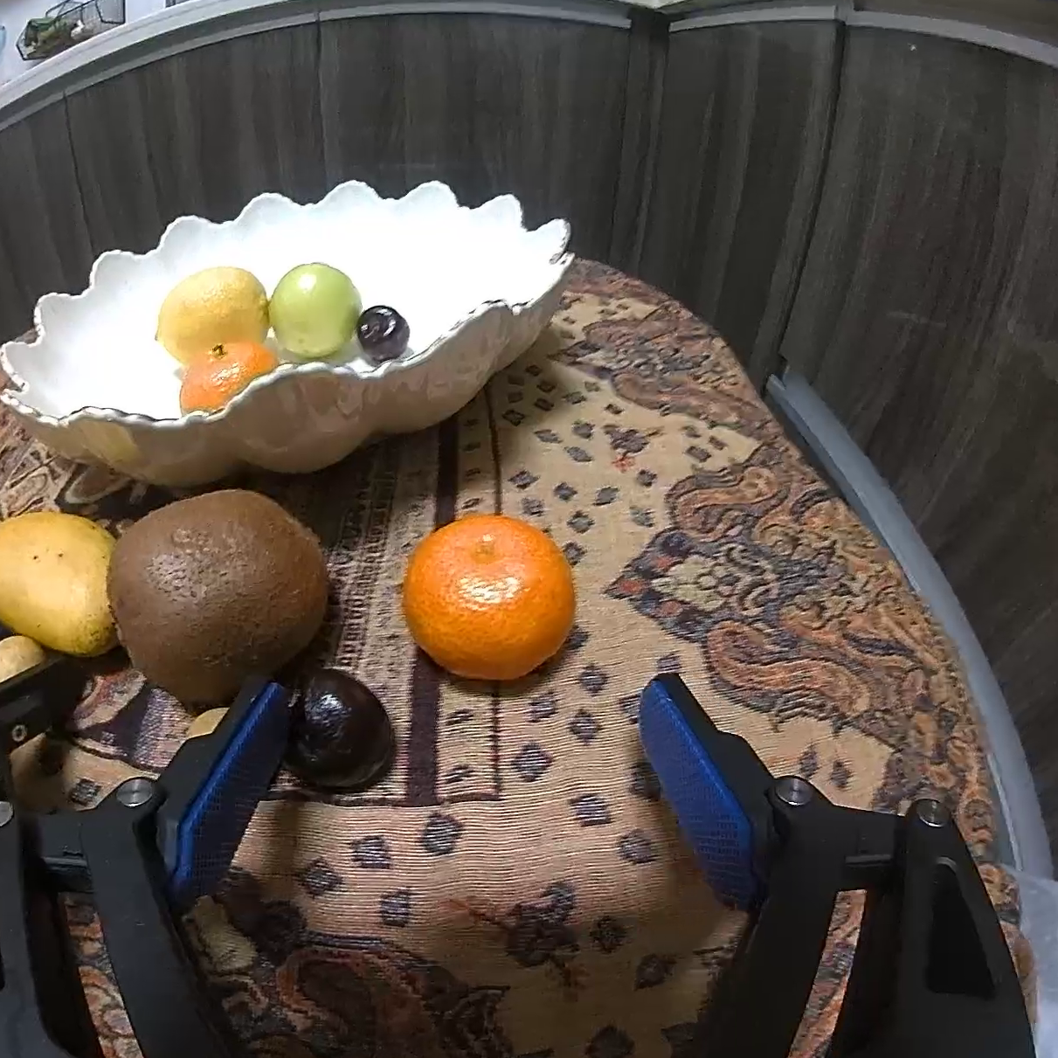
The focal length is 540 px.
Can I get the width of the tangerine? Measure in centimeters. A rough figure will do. About 4 cm across.
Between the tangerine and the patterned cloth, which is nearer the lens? Should be the tangerine.
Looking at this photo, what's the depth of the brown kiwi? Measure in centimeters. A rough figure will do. About 12 cm.
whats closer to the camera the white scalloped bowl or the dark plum That's the dark plum.
